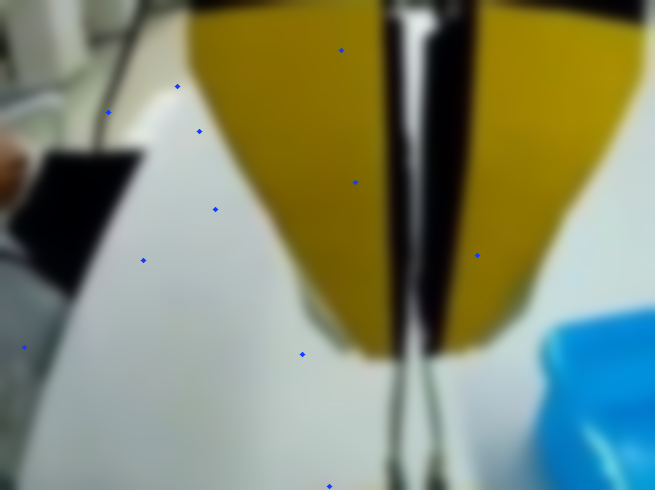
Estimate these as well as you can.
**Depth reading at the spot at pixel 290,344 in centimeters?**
Approx. 24.2 cm.

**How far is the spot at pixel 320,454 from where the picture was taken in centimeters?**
Approx. 19.6 cm.

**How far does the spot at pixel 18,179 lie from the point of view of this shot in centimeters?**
Approx. 73.6 cm.

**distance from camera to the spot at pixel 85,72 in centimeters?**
Approx. 314.3 cm.

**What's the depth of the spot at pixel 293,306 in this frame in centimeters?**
Approx. 26.3 cm.

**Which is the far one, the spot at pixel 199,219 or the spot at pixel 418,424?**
The spot at pixel 199,219.

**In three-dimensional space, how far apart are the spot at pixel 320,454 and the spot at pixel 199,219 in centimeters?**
Approx. 18.5 cm.

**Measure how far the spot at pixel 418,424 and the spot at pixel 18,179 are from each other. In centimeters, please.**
Approx. 78.2 cm.

